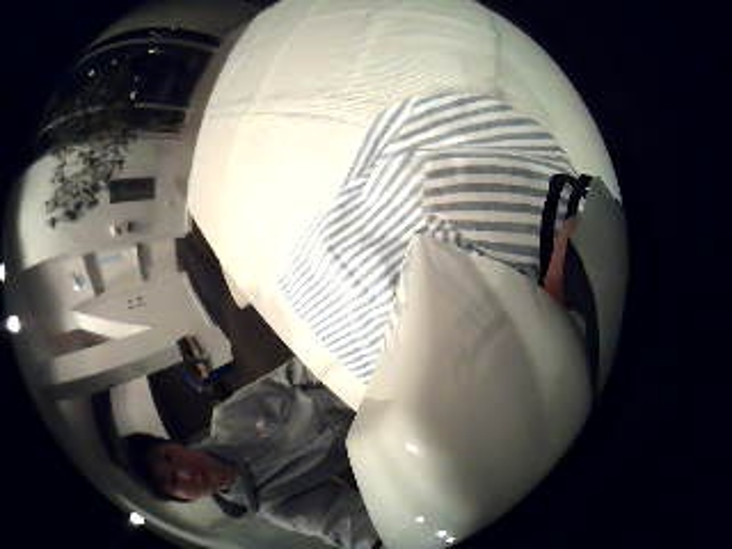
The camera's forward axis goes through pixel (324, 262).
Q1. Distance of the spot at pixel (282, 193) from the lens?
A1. 11.1 in

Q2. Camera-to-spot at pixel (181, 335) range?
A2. 76.7 in

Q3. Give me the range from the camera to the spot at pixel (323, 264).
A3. 8.3 in

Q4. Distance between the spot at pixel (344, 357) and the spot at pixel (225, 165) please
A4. 19.7 in

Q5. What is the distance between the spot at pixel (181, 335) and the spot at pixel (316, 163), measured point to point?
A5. 114.0 in

